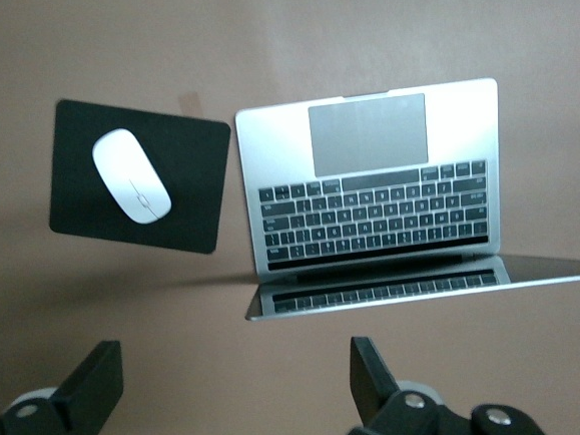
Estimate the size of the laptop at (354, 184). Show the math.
Actual span: about 30.2 cm
Edge pixels: (246, 199), (497, 165)
Span in the image = sqrt((497 - 246)^2 + (199 - 165)^2) = 253 px
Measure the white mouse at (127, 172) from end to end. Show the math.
Actual span: about 11.4 cm
Edge pixels: (105, 134), (155, 221)
Span in the image = sqrt((155 - 105)^2 + (221 - 134)^2) = 100 px
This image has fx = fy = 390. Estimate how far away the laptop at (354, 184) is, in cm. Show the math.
Depth = focal length * actual span / span in the image = 390 * 30.2 / 253 = 46.6 cm
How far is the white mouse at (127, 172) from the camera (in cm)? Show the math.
Depth = focal length * actual span / span in the image = 390 * 11.4 / 100 = 44.5 cm
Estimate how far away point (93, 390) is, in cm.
12.5
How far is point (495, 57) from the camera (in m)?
0.443
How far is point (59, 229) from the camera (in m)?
0.475
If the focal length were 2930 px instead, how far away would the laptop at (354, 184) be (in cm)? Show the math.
Depth = focal length * actual span / span in the image = 2930 * 30.2 / 253 = 349.7 cm
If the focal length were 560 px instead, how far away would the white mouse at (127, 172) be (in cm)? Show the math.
Depth = focal length * actual span / span in the image = 560 * 11.4 / 100 = 63.8 cm
